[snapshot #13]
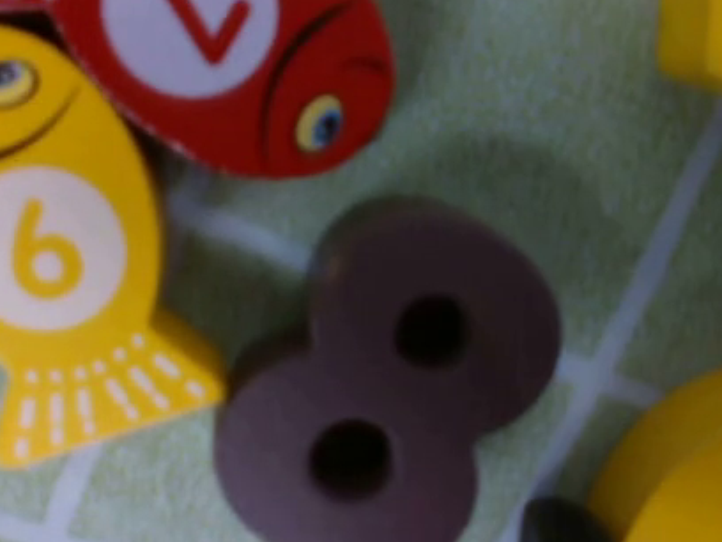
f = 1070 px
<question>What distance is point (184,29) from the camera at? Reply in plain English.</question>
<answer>Roughly 9.6 cm from the viewpoint.</answer>
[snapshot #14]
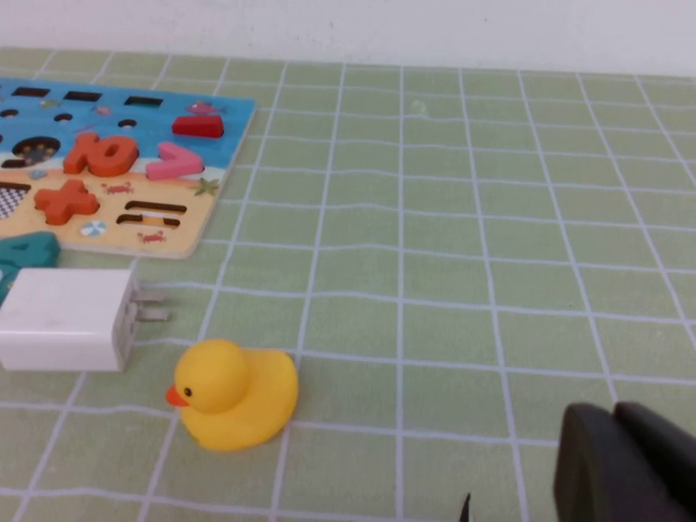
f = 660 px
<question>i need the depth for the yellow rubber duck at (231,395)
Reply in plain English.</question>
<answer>It's roughly 26.5 cm from the lens.</answer>
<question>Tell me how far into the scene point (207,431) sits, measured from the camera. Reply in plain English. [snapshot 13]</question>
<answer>11.7 cm, roughly.</answer>
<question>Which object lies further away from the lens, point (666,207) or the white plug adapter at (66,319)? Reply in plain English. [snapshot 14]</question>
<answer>point (666,207)</answer>
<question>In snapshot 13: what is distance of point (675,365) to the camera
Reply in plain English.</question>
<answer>The camera is 12.1 cm from point (675,365).</answer>
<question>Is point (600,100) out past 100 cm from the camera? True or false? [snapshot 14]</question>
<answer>false</answer>
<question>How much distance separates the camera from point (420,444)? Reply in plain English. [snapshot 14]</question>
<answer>About 29.1 cm from the camera.</answer>
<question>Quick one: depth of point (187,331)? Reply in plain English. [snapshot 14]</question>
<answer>33.3 cm.</answer>
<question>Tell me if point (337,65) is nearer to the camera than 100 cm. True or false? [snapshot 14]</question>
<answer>true</answer>
